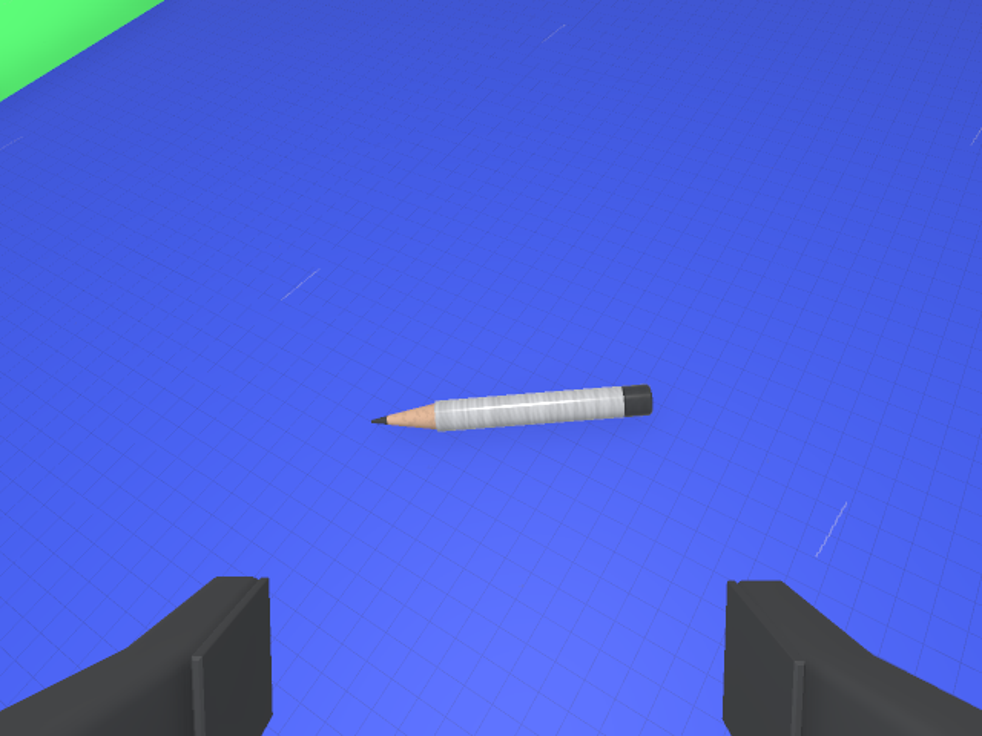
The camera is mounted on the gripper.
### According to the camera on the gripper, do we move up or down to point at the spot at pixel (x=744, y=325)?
up

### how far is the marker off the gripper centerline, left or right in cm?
1.5 right

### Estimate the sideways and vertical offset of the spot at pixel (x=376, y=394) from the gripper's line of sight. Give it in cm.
6.7 left, 0.5 up

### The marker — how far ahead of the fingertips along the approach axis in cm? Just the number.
24.1

